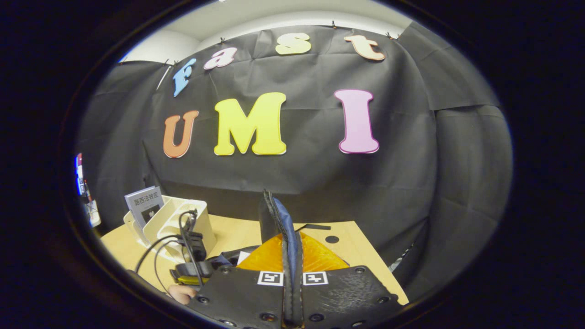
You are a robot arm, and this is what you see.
How far apart, point to point, are the light wooden table at pixel (x=352, y=251) and the spot at pixel (x=169, y=234)? [centimeters]
62.6cm

Which sits in front relative to the camera, the light wooden table at pixel (x=352, y=251) or the spot at pixel (x=326, y=226)?
The light wooden table at pixel (x=352, y=251)

Which of the spot at pixel (x=213, y=194) and the spot at pixel (x=169, y=234) is at the front, depth-wise?
The spot at pixel (x=169, y=234)

Order the spot at pixel (x=169, y=224) and the spot at pixel (x=179, y=126) by distance to the camera: which is closest?
The spot at pixel (x=169, y=224)

What's the depth to the spot at pixel (x=309, y=128)? [centimeters]
56.7cm

